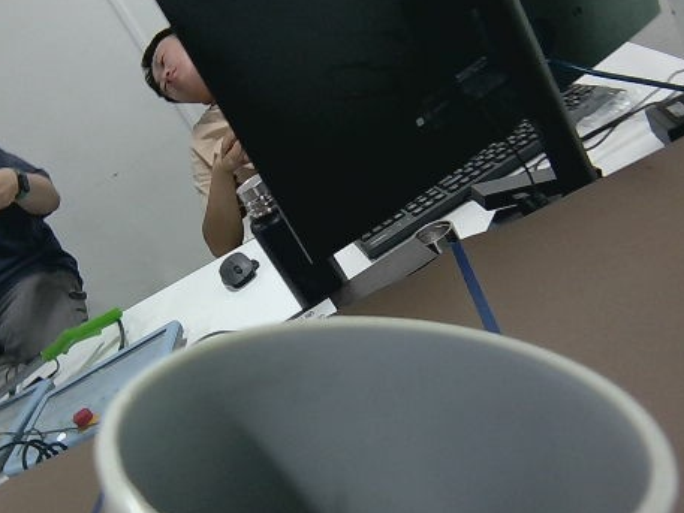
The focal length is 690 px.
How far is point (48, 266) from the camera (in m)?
1.853
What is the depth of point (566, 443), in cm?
12.3
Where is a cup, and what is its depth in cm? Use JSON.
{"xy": [361, 477], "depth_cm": 14.7}
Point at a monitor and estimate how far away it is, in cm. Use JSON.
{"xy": [334, 36], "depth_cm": 68.4}
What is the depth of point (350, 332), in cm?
14.0
